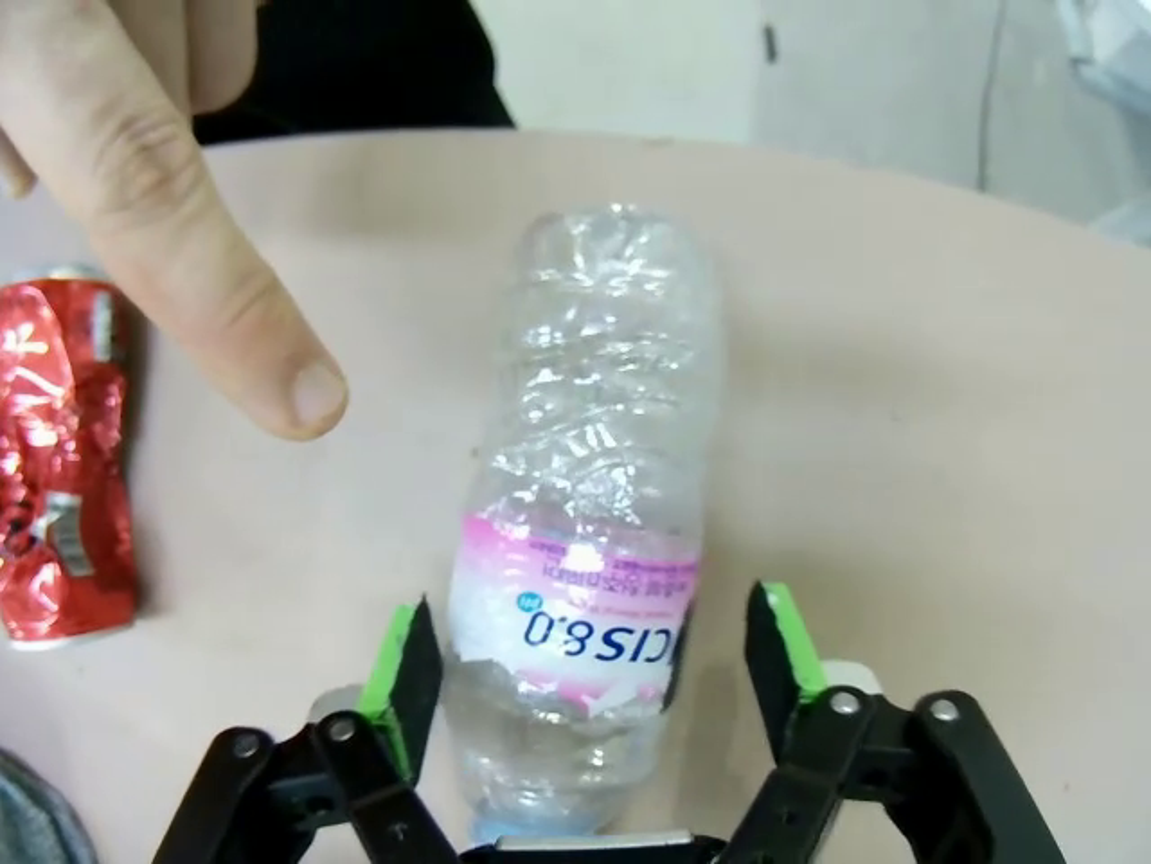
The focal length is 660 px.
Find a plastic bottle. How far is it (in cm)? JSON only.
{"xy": [585, 452], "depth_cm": 13.0}
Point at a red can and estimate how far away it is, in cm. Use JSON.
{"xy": [63, 468], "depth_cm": 16.7}
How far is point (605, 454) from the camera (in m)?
0.129
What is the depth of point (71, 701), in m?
0.205
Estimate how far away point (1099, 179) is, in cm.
91.9
